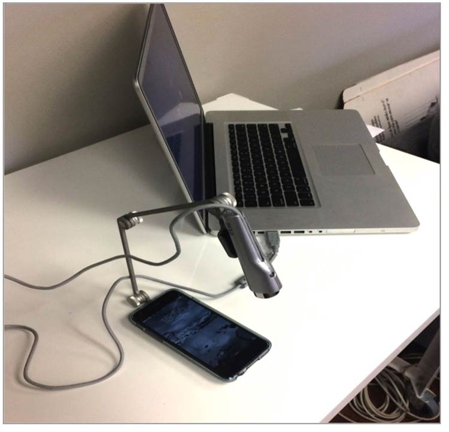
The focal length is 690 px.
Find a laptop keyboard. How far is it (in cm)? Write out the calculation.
Position in the image: (267, 166)
Endpoints: (242, 124), (291, 206)
Apparent span = sqrt((291 - 242)^2 + (206 - 124)^2) = 96 px
Actual span ≈ 12.2 cm
Distance = focal length * actual span / apparent span = 690 * 12.2 / 96 = 87.7 cm
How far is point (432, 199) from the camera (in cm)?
84.4
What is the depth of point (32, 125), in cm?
87.5
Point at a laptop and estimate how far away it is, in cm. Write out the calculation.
Position in the image: (268, 155)
Endpoints: (134, 83), (412, 229)
Apparent span = sqrt((412 - 134)^2 + (229 - 83)^2) = 314 px
Actual span ≈ 38.8 cm
Distance = focal length * actual span / apparent span = 690 * 38.8 / 314 = 85.3 cm
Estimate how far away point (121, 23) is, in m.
0.878
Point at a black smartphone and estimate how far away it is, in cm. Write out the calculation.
Position in the image: (201, 334)
Endpoints: (141, 306), (256, 360)
Apparent span = sqrt((256 - 141)^2 + (360 - 306)^2) = 127 px
Actual span ≈ 12.5 cm
Distance = focal length * actual span / apparent span = 690 * 12.5 / 127 = 67.9 cm
